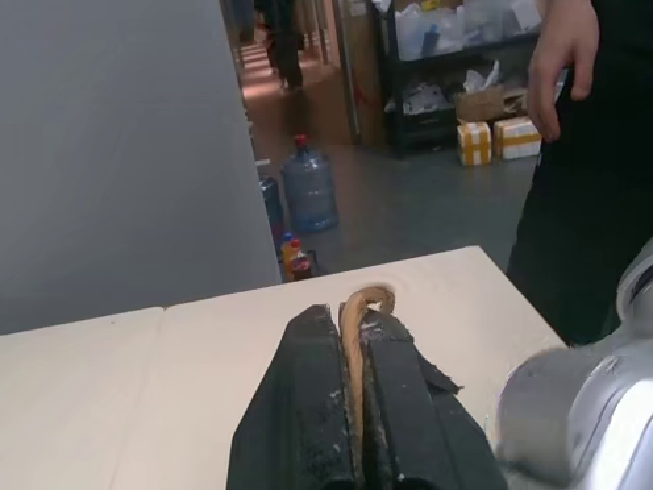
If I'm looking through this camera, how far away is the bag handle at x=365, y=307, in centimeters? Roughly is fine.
Close to 9 cm.

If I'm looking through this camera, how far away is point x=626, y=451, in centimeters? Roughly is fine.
Close to 16 cm.

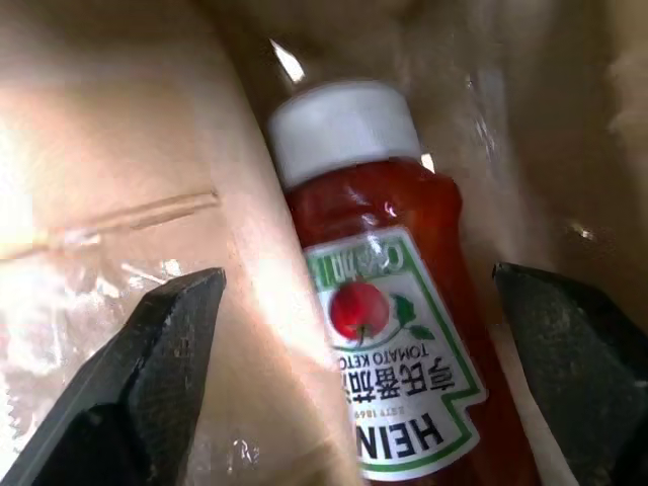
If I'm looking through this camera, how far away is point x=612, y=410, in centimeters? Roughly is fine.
Close to 6 cm.

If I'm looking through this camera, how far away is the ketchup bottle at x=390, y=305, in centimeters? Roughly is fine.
Close to 10 cm.

